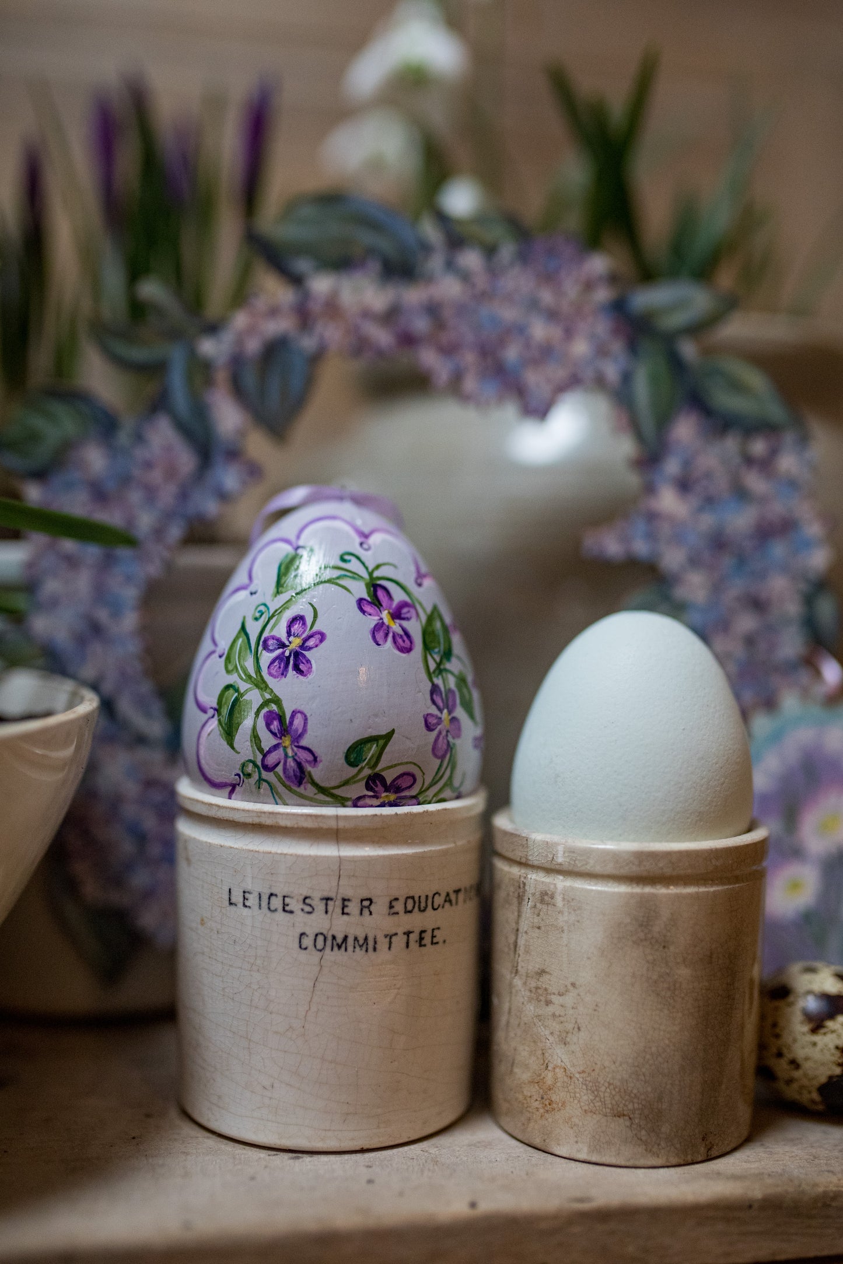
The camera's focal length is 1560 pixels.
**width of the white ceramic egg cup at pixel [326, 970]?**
Something like 2.2 inches.

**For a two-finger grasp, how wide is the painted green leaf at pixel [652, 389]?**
Around 0.5 inches, I'd say.

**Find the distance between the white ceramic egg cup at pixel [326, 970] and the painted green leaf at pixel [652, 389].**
Somewhere around 6.1 inches.

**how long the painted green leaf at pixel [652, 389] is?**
Approximately 1.1 inches.

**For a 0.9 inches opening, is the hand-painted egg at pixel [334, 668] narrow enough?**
No.

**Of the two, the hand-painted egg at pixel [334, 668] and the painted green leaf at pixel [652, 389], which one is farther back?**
The farther one is the painted green leaf.

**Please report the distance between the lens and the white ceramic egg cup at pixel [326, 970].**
11.4 inches from the camera.

